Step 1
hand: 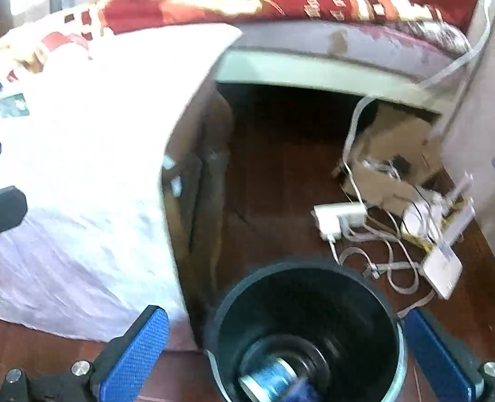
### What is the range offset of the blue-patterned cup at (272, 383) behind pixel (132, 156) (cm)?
About 20.5 cm.

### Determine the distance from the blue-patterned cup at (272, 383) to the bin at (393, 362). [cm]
About 21.9 cm.

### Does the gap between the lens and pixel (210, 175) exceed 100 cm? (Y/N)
N.

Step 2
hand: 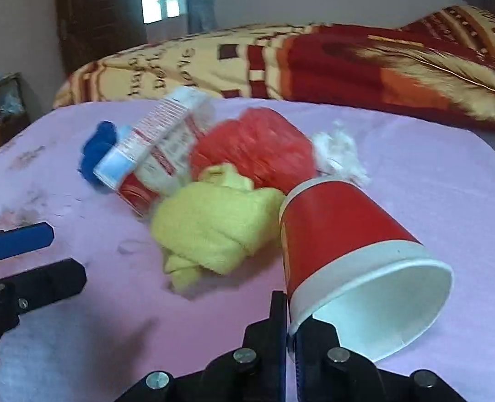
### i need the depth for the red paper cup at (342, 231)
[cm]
About 10.1 cm.

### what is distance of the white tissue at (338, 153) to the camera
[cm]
About 23.7 cm.

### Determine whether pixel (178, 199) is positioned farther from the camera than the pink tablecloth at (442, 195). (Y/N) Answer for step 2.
N.

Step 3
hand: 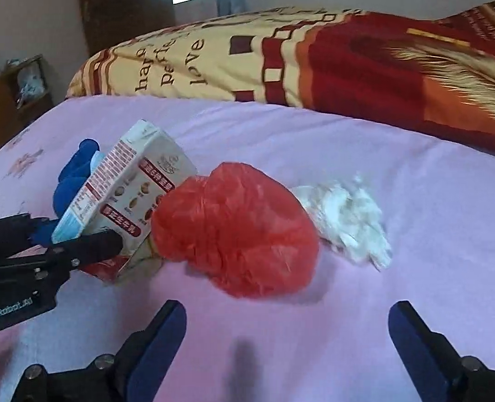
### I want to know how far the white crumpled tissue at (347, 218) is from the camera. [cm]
About 16.7 cm.

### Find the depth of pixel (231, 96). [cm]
About 45.3 cm.

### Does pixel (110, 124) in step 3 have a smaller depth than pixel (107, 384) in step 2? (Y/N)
N.

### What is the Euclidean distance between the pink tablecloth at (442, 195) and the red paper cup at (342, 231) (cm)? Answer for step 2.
About 18.1 cm.

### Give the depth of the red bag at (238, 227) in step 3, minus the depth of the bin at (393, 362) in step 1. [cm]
-12.5 cm.

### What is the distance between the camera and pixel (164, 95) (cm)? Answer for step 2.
About 57.6 cm.

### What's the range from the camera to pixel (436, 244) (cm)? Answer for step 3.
About 16.9 cm.

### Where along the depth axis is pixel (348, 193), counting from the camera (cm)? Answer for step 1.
About 79.1 cm.

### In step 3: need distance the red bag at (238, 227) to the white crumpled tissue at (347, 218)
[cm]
About 7.3 cm.

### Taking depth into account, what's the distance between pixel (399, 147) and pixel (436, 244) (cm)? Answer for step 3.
About 13.7 cm.

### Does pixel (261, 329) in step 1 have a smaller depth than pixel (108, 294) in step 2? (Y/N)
N.

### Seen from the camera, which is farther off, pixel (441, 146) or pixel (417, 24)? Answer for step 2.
Pixel (417, 24).

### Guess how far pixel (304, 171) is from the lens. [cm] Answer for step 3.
About 25.9 cm.

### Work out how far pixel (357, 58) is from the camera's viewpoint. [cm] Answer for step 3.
About 33.1 cm.

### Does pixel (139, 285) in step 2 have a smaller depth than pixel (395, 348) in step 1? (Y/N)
Y.

